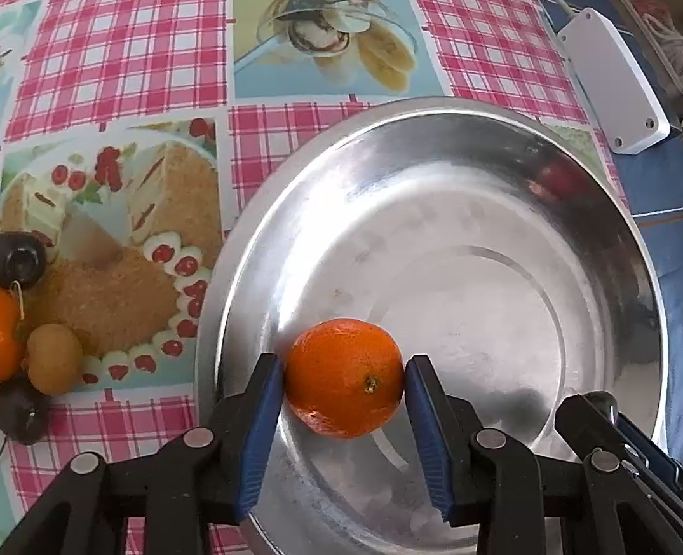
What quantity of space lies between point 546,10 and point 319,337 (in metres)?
0.34

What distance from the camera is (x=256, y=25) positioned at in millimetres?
180

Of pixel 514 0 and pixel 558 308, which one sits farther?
pixel 514 0

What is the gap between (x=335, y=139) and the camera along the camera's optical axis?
0.454 ft

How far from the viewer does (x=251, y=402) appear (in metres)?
0.09

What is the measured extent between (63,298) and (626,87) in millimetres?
365

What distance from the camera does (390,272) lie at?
0.554ft

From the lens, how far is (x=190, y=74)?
166mm

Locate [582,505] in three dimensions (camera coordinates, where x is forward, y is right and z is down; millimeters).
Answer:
(57, 48, 46)

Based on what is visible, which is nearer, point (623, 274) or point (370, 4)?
point (623, 274)

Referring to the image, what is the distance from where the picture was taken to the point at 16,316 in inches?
4.29

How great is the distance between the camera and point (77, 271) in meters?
0.14

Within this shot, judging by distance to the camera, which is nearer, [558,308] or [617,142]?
[558,308]

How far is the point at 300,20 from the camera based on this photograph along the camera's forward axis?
18.7cm

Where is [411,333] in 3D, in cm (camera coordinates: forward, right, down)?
(16.6, 3.0, 2.4)

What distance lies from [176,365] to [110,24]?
0.19 meters

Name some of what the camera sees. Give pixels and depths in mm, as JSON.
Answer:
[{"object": "orange mandarin", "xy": [345, 376], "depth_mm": 114}, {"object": "large steel bowl", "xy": [574, 170], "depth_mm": 173}, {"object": "white box", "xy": [615, 81], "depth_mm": 210}]

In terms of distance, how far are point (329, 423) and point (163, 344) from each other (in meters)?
0.07
